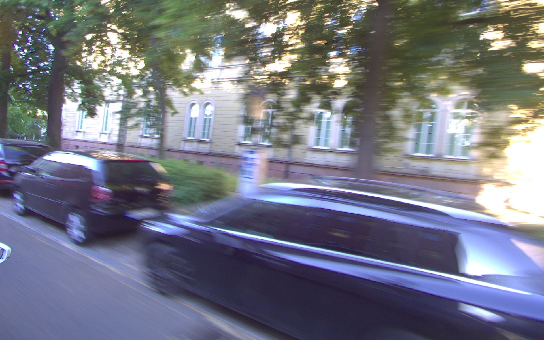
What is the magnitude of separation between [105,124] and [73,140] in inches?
230

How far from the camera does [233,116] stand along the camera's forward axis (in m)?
23.1

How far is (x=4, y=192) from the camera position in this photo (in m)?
7.84

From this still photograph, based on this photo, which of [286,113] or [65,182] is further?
[286,113]

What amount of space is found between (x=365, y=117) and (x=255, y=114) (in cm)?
248

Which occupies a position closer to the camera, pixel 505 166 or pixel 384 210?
pixel 384 210

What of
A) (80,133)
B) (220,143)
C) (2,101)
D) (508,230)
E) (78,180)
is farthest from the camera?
(80,133)

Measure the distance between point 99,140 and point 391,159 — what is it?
3044 cm

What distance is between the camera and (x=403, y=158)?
16.8m

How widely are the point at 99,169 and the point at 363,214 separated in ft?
13.7

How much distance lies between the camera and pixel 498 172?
14585mm

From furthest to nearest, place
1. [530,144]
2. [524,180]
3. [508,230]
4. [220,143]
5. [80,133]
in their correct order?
[80,133] > [220,143] > [524,180] > [530,144] > [508,230]

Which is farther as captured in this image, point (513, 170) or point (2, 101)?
point (2, 101)

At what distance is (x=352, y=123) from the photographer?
1055 centimetres

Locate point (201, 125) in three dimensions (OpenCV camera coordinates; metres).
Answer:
(-6.44, -4.47, 24.92)

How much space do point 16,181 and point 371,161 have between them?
24.8 ft

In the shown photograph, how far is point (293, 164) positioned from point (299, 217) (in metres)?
16.3

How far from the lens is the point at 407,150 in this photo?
54.7 feet

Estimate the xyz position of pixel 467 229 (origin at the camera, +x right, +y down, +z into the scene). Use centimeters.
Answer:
(135, 35, 195)

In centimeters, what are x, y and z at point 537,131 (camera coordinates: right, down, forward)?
(667, -113, 705)

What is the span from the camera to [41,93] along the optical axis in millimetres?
17619

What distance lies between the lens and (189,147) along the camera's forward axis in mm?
25424

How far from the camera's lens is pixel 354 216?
232 centimetres
